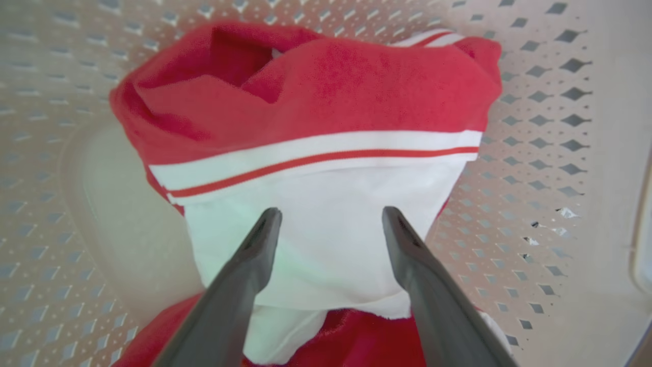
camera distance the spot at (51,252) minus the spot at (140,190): -0.04 m.
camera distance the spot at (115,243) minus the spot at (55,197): 0.04 m.
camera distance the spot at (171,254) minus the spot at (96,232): 0.03 m.
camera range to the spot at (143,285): 0.18 m.
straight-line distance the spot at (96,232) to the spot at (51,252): 0.03 m.
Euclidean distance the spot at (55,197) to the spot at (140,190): 0.04 m.
